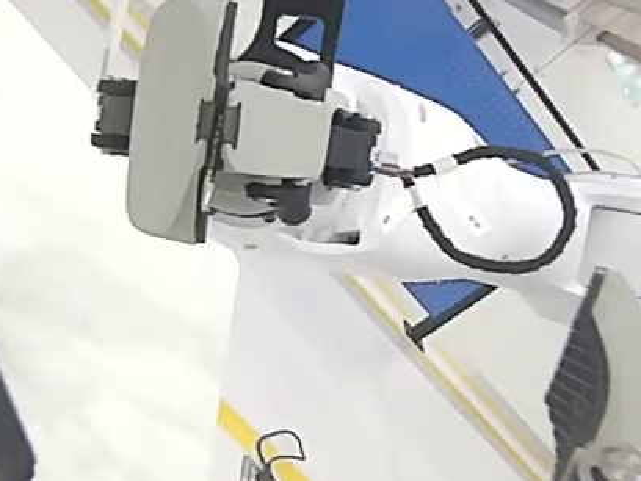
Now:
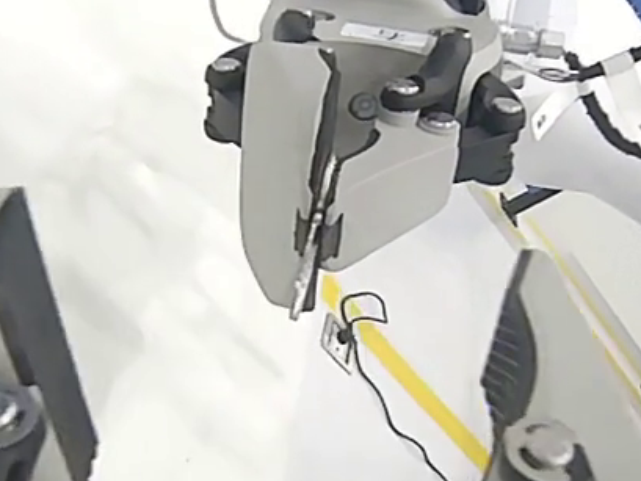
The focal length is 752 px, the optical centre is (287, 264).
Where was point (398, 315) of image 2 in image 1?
[316, 451]
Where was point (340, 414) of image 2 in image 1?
out of view
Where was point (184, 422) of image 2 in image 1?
out of view
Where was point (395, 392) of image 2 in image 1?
out of view
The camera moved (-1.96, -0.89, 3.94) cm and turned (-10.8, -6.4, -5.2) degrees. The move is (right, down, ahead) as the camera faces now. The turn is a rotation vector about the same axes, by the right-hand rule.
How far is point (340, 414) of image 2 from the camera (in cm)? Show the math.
In image 1: out of view, so can't triangulate
Estimated depth ≈ 196.1 cm
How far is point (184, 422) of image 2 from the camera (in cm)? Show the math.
In image 1: out of view, so can't triangulate
Estimated depth ≈ 36.0 cm
